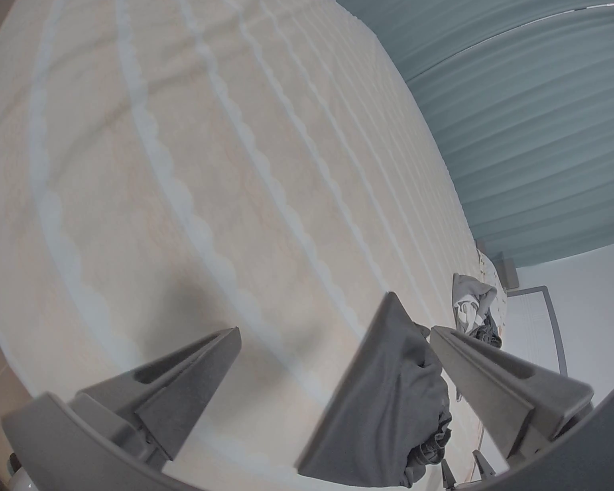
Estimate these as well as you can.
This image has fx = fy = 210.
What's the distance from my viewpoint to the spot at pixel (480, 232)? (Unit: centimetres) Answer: Looks like 126.7 cm.
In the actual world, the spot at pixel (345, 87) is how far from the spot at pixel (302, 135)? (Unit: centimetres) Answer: Estimated: 20.5 cm.
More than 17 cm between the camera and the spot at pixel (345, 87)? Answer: Yes
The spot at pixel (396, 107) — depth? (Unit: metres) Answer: Roughly 0.523 m.
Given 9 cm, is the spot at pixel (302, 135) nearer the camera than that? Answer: No
